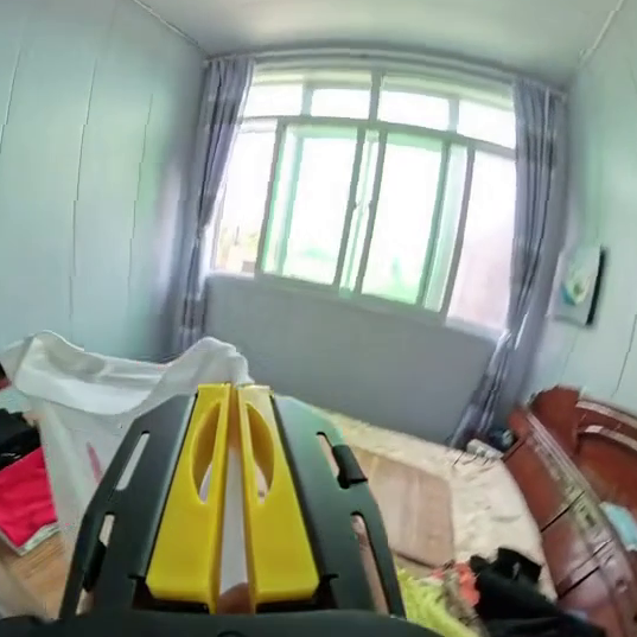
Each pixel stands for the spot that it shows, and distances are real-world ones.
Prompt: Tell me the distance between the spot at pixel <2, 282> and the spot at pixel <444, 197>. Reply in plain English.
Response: The distance from the spot at pixel <2, 282> to the spot at pixel <444, 197> is 3.374 m.

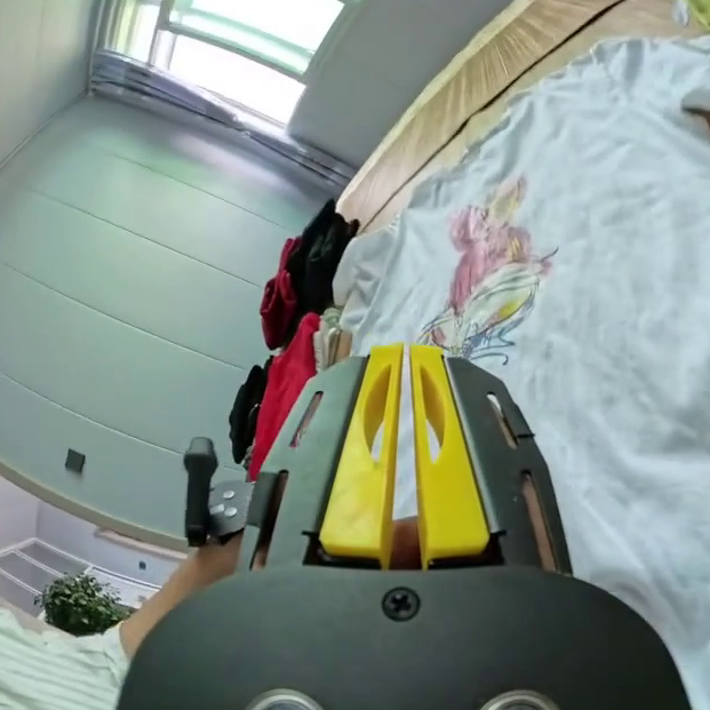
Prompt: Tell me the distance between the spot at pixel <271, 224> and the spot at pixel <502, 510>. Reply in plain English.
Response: The distance from the spot at pixel <271, 224> to the spot at pixel <502, 510> is 2.900 m.

